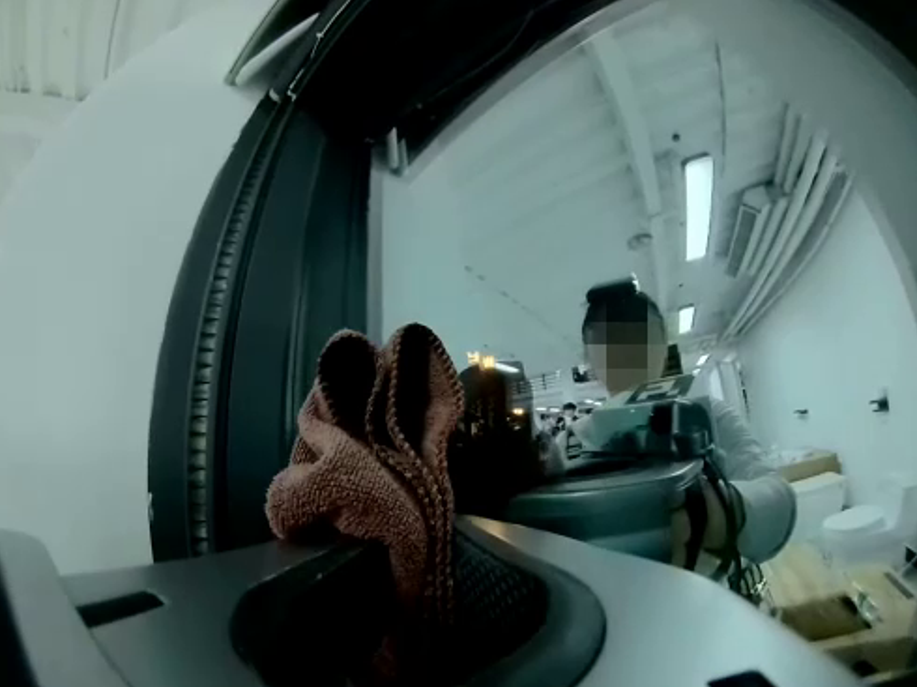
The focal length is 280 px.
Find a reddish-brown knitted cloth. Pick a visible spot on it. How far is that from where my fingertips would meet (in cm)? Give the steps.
Where the fingertips would meet: pixel (409, 514), depth ≈ 10.7 cm
Reddish-brown knitted cloth: pixel (378, 416), depth ≈ 9.6 cm
Forward = object depth - fingertip depth = 9.6 - 10.7 = -1.1 cm
Right of the fingertips ≈ -1.0 cm
Down from the fingertips ≈ -4.1 cm
Straight-line distance = sqrt(forward^2 + right^2 + down^2) = sqrt((-1.1)^2 + (-1.0)^2 + (-4.1)^2) = 4.4 cm
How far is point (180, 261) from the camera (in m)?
0.232
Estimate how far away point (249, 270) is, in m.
0.249
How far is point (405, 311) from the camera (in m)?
0.416
